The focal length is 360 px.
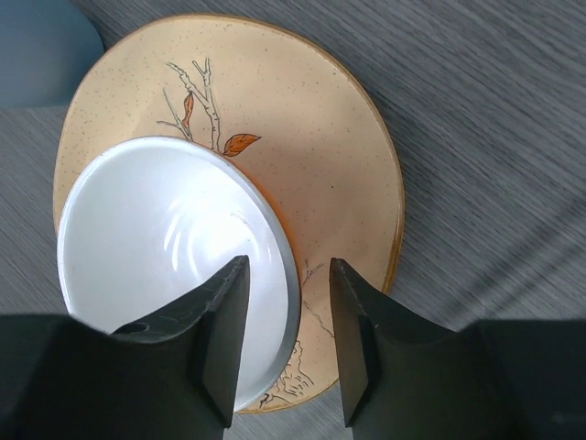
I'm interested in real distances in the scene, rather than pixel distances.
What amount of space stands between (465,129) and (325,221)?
0.074 meters

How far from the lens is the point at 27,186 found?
0.834 ft

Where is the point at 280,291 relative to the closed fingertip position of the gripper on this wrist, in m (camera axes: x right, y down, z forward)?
(-0.003, 0.014, 0.010)

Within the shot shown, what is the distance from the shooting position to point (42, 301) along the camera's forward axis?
27.1 centimetres

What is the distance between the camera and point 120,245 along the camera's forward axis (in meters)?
0.171

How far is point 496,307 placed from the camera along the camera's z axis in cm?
16.4

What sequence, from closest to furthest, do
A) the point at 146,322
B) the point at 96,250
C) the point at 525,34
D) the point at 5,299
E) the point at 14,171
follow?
the point at 146,322 → the point at 525,34 → the point at 96,250 → the point at 14,171 → the point at 5,299

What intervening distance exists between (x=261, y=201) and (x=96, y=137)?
0.133 meters

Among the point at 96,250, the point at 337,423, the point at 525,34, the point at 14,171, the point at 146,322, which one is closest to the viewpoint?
the point at 146,322

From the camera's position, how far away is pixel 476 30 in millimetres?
149

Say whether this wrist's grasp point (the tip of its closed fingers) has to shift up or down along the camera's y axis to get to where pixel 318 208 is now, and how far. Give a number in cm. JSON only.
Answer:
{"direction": "up", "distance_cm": 2.3}

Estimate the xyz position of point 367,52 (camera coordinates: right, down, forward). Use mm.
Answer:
(34, -77, 165)

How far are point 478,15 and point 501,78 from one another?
0.091ft

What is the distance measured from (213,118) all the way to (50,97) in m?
0.093

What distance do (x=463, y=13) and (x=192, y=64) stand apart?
12.6cm

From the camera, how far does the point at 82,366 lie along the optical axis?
1.50 inches

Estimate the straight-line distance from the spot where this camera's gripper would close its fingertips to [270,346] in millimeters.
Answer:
35

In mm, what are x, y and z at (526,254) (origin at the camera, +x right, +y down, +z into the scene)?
(102, 15, 157)

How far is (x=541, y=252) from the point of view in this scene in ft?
0.507

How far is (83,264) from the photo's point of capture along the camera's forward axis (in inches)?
6.44

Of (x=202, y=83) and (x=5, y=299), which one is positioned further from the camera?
(x=5, y=299)

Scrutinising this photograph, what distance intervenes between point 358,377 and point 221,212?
4.50 inches

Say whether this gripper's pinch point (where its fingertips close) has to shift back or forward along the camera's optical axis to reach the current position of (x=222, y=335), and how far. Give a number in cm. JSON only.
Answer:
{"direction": "back", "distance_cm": 6.0}

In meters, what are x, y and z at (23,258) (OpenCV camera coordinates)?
(-0.206, 0.029, 0.269)

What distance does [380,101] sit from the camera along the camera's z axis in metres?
0.166

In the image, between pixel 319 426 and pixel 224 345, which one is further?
pixel 319 426

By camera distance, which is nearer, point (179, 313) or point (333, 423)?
point (179, 313)
